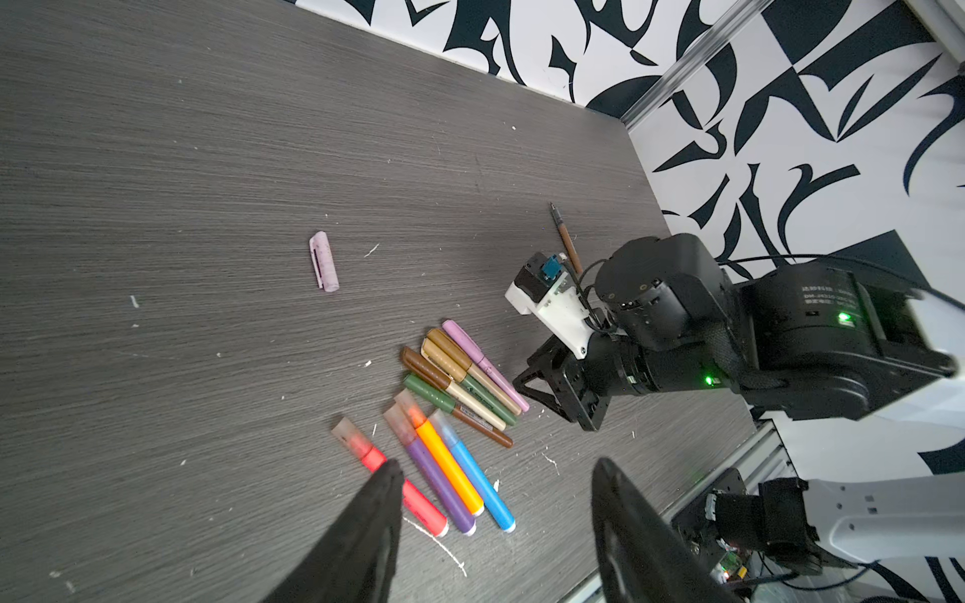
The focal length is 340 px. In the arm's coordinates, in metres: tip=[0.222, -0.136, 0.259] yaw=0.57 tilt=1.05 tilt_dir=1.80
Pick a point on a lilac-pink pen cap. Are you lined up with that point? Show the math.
Lilac-pink pen cap: pixel (319, 247)
Spot straight below the gripper: (344, 482)
Gap right in the image: about -0.062 m
Gap up in the image: about 0.192 m
Image right, in the arm's axes = (cos(yaw), sin(yaw)) = (cos(0.57), sin(0.57)) = (0.842, 0.540)
Image up, in the arm's axes = (-sin(yaw), cos(yaw)) = (-0.540, 0.842)
Move = gap right * image right + gap up * image up = -0.062 * (0.842, 0.540) + 0.192 * (-0.540, 0.842) = (-0.156, 0.128) m
Target = tip + move = (0.222, -0.136) + (-0.156, 0.128) = (0.066, -0.008) m
Length of the move = sqrt((-0.156)^2 + 0.128^2) = 0.202 m
Lined up (within 0.02 m)? 0.202 >= 0.02, so no
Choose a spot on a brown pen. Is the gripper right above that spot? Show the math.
Brown pen: pixel (437, 335)
Spot straight below the gripper: (344, 482)
Gap right in the image: about 0.068 m
Gap up in the image: about 0.131 m
Image right, in the arm's axes = (cos(yaw), sin(yaw)) = (cos(0.57), sin(0.57)) = (0.842, 0.540)
Image up, in the arm's axes = (-sin(yaw), cos(yaw)) = (-0.540, 0.842)
Move = gap right * image right + gap up * image up = 0.068 * (0.842, 0.540) + 0.131 * (-0.540, 0.842) = (-0.013, 0.147) m
Target = tip + move = (0.222, -0.136) + (-0.013, 0.147) = (0.209, 0.011) m
Length of the move = sqrt((-0.013)^2 + 0.147^2) = 0.148 m
Lined up (within 0.02 m)? 0.148 >= 0.02, so no
